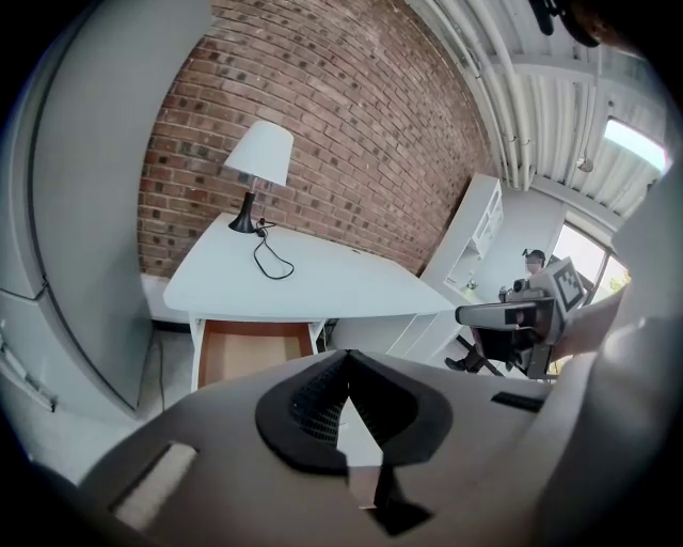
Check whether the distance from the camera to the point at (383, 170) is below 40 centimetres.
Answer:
No
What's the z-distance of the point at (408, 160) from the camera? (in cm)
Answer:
91.9 centimetres
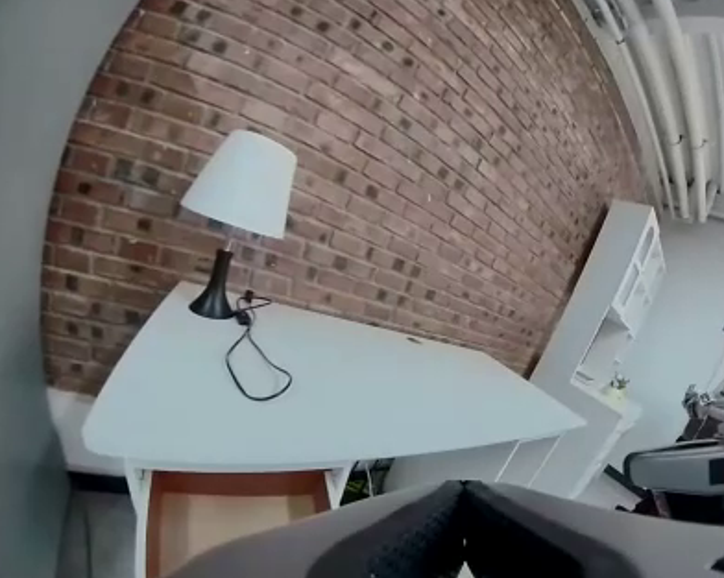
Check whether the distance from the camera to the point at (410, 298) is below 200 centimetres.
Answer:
Yes
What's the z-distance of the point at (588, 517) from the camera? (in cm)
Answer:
4.1 centimetres
